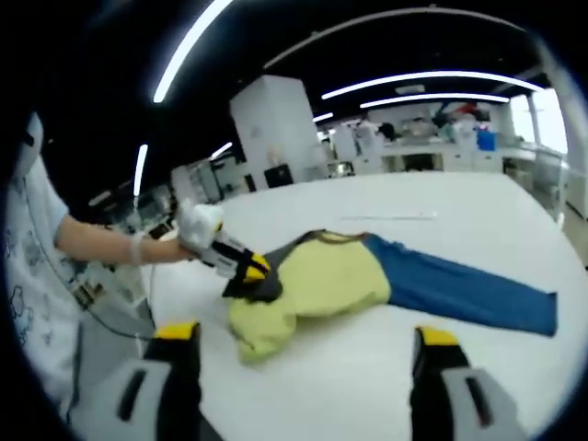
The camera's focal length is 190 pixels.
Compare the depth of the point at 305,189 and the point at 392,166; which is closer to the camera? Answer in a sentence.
The point at 305,189 is in front.

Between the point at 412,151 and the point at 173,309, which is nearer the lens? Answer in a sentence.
Pretty sure it's the point at 173,309.

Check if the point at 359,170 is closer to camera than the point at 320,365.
nope

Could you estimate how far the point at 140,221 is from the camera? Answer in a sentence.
The depth is 4.44 m.

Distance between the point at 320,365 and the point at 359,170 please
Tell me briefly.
Somewhere around 2.46 m.

